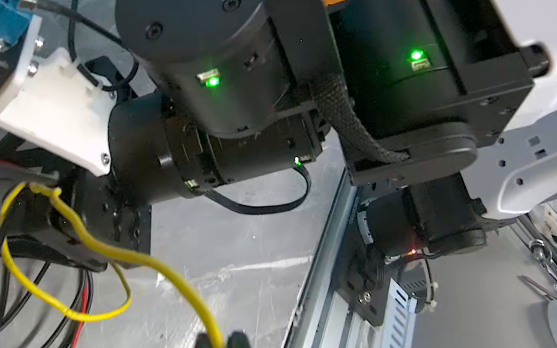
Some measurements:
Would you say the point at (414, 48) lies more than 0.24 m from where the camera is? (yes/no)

no

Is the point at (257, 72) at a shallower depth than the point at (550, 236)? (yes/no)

yes

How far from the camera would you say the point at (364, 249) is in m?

0.491 m

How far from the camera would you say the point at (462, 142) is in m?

0.180 m

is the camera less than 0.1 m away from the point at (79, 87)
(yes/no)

no

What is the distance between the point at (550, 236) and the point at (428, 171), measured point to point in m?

0.826 m

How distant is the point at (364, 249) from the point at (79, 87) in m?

0.379 m

